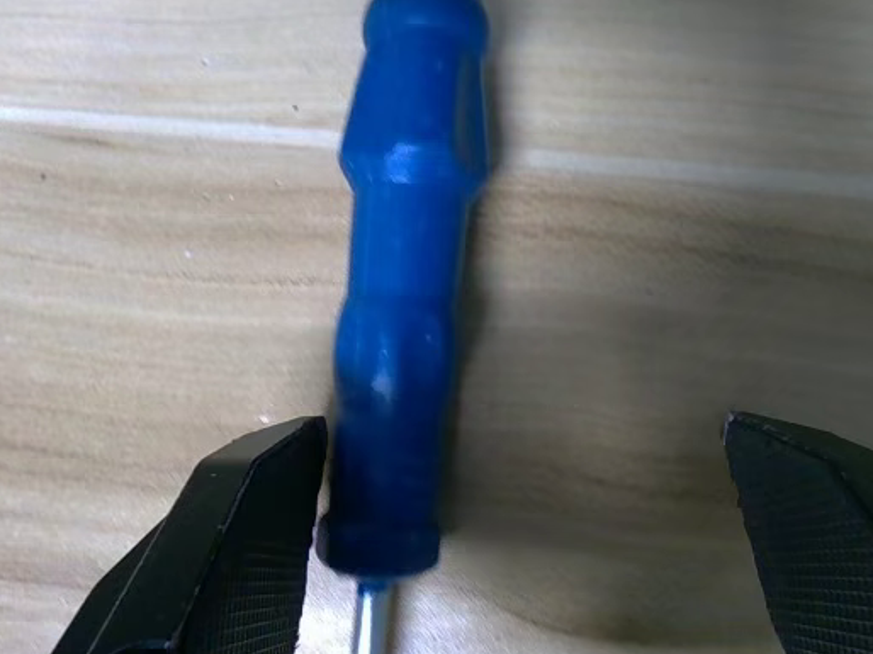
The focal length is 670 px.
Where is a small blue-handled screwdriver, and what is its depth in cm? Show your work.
Position in the image: (415, 148)
Opposite edges: (336, 373), (454, 380)
Size in pixels = √((454 - 336)² + (380 - 373)²) = 118 px
Physical size ≈ 1.8 cm
Depth = focal length · physical size / size in pixels = 670 · 1.8 / 118 = 10.2 cm
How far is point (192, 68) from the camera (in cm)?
13.0
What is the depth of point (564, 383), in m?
0.12
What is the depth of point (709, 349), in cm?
11.5
